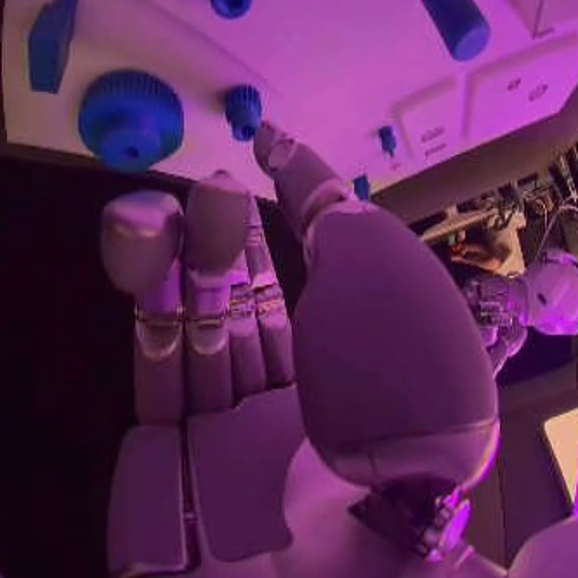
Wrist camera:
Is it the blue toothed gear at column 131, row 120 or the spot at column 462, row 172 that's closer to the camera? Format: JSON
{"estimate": "blue toothed gear at column 131, row 120"}

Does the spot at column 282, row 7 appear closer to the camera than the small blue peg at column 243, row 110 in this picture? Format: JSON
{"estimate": true}

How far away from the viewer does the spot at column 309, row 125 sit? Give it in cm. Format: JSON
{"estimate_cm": 15.0}

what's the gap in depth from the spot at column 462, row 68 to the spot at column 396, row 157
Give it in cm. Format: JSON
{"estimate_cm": 11.7}

